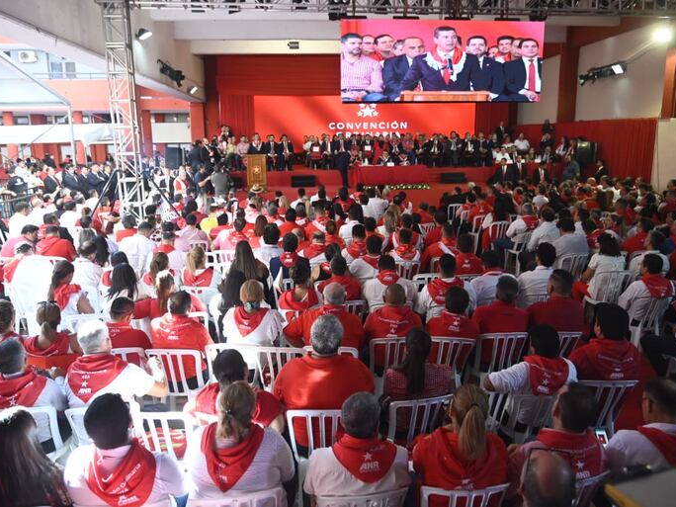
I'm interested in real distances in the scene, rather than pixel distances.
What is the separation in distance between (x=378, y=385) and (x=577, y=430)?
1680 millimetres

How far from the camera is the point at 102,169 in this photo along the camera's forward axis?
14.1 meters

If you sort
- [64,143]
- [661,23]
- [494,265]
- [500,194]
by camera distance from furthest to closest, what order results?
[64,143], [661,23], [500,194], [494,265]

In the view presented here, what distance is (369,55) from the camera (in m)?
11.0

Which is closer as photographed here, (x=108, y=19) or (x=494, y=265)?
(x=494, y=265)

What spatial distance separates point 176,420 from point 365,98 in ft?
30.0

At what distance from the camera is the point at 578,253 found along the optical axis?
5870mm

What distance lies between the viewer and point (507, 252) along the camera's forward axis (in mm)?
7251

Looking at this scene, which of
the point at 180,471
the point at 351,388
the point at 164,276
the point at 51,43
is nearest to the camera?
the point at 180,471

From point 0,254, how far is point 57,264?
8.74 feet

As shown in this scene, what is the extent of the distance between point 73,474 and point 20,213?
6805mm

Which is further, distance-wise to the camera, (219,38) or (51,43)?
(219,38)

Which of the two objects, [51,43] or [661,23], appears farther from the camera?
[661,23]

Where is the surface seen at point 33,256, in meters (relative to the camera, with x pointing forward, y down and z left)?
(4.91, 0.03, 2.83)

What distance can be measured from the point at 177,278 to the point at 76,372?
102 inches

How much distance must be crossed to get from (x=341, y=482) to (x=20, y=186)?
1349 cm

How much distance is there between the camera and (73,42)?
774 cm

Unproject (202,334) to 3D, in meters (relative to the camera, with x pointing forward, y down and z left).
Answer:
(3.45, 0.53, 0.89)

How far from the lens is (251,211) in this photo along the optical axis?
8.02 meters

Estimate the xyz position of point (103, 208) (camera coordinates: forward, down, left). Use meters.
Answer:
(10.93, -0.94, 4.85)

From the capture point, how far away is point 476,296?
4.57m

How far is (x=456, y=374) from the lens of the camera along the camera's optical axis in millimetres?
3661

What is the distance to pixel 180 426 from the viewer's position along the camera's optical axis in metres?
3.38
